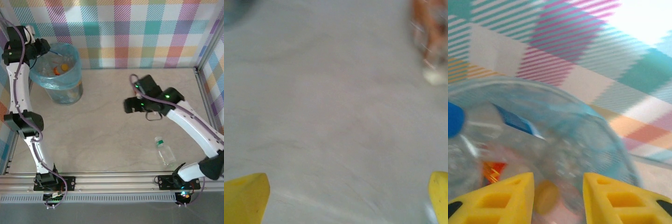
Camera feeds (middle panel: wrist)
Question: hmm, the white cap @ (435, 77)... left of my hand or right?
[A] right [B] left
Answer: [A] right

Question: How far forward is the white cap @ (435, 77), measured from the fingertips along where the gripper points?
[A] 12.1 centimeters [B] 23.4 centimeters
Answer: [B] 23.4 centimeters

